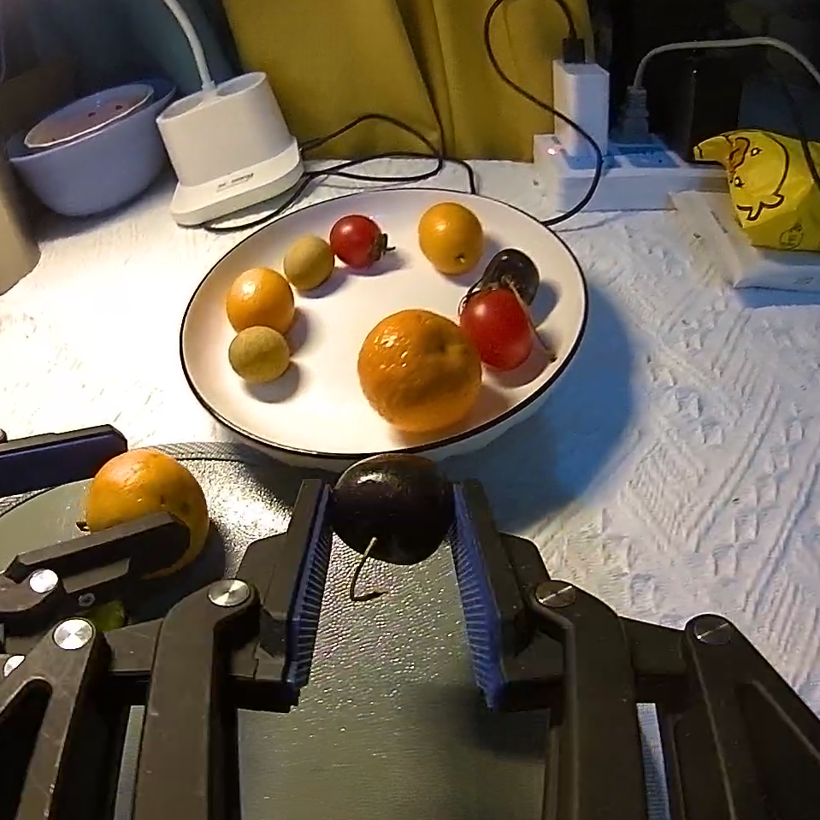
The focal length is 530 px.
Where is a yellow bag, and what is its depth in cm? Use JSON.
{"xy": [779, 203], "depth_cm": 21.1}
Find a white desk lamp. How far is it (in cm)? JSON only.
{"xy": [233, 150], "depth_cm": 36.1}
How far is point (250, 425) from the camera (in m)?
0.201
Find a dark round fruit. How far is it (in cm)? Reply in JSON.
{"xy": [394, 497], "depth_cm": 11.5}
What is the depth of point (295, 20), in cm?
31.9
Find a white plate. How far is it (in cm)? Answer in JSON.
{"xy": [313, 415], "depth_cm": 21.0}
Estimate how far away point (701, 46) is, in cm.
22.2
